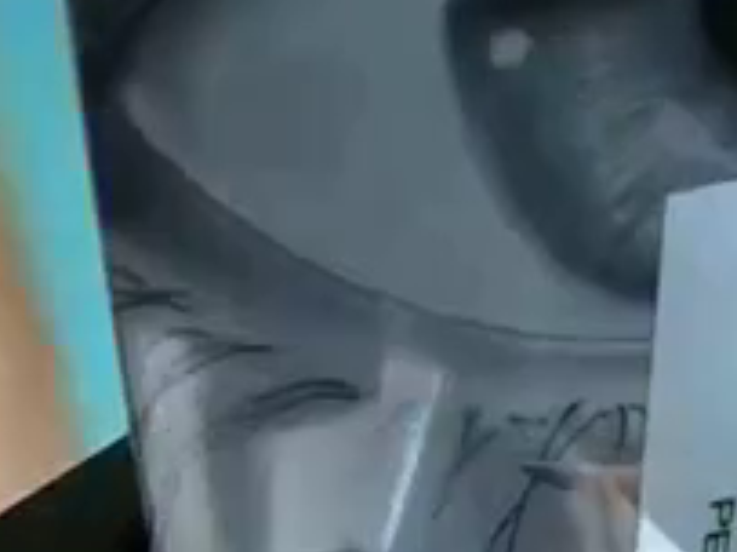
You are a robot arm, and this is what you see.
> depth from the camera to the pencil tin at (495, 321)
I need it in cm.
approximately 6.6cm
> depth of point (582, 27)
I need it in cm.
approximately 5.9cm
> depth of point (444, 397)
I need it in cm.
approximately 6.8cm
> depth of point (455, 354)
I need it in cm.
approximately 6.7cm
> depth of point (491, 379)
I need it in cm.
approximately 6.8cm
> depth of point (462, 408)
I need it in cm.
approximately 6.9cm
